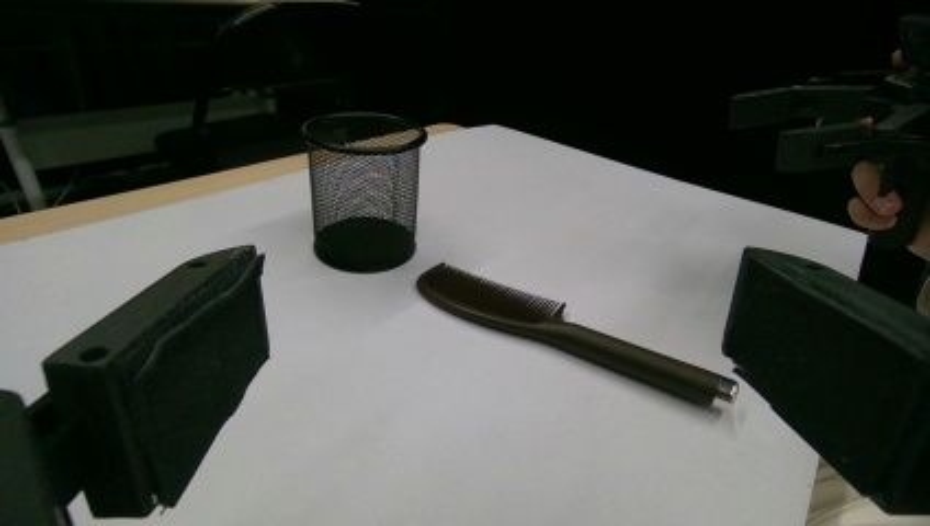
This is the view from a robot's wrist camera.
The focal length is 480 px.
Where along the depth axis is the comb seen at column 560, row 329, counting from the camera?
30.7 cm
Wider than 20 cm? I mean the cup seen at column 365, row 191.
no
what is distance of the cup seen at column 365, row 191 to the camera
33.0 cm
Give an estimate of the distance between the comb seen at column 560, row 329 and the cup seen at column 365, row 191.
16.1 cm
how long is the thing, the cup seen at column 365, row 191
12.6 cm
